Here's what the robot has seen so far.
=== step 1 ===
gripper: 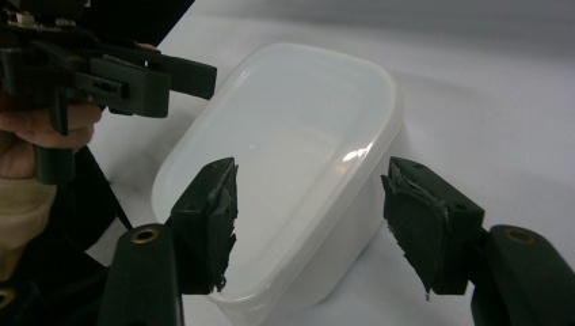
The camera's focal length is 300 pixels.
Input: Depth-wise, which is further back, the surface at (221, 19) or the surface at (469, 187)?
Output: The surface at (221, 19).
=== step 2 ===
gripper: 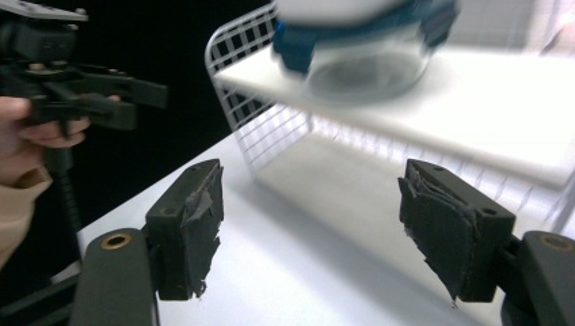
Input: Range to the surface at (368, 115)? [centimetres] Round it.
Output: 25 cm.
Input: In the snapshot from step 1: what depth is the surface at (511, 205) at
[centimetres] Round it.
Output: 14 cm.
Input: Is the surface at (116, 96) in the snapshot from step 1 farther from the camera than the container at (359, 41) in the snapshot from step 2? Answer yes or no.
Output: No.
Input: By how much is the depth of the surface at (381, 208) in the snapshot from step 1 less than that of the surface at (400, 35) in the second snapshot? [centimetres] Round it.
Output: 4 cm.
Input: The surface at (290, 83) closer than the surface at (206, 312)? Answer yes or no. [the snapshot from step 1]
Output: Yes.
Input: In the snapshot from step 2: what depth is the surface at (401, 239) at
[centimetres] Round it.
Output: 36 cm.
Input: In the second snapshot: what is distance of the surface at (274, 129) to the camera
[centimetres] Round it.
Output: 63 cm.
